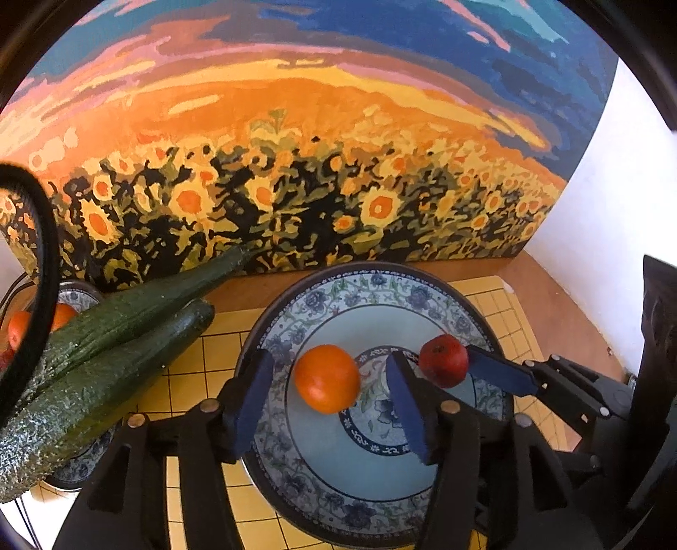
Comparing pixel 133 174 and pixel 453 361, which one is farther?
pixel 453 361

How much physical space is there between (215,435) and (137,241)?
12.2 cm

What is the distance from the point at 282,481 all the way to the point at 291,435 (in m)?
0.026

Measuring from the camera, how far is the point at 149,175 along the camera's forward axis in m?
0.096

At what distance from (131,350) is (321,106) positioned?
0.451 feet

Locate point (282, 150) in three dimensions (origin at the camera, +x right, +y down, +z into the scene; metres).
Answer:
(-0.021, -0.065, 0.109)

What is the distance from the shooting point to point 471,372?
141mm

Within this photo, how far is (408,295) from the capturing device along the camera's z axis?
17.3 cm

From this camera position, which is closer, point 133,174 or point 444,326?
point 133,174

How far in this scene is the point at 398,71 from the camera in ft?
0.276

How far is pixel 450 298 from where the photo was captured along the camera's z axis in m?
0.171

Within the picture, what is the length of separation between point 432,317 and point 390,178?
0.097m

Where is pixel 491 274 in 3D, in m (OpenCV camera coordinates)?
(0.170, -0.014, 0.228)

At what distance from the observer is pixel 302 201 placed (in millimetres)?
137

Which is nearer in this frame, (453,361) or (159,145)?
(159,145)

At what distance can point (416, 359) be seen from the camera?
154 millimetres

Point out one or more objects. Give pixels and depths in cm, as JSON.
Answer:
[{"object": "blue floral plate", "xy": [381, 296], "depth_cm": 17.1}, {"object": "sunflower painting", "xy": [296, 169], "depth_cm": 12.0}, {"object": "orange", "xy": [327, 384], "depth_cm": 11.2}, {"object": "apple", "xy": [443, 361], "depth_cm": 12.6}]

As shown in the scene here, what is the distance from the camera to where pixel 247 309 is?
0.163m
